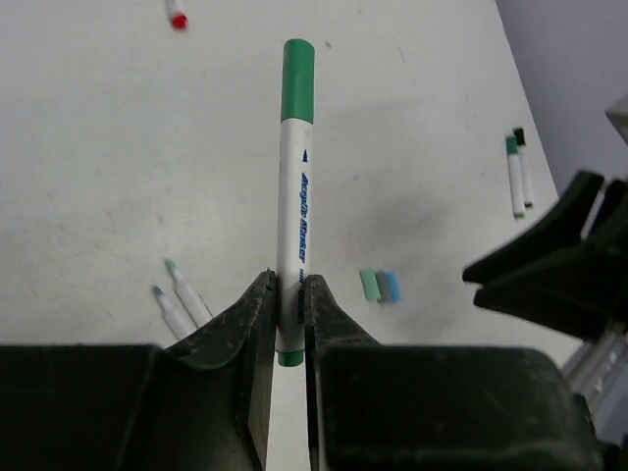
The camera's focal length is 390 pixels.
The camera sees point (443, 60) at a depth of 19.7 inches.
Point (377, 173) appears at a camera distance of 15.9 inches.
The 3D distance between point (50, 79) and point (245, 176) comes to 5.8 inches.
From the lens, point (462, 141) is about 19.5 inches away.
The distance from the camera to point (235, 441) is 2.7 inches.
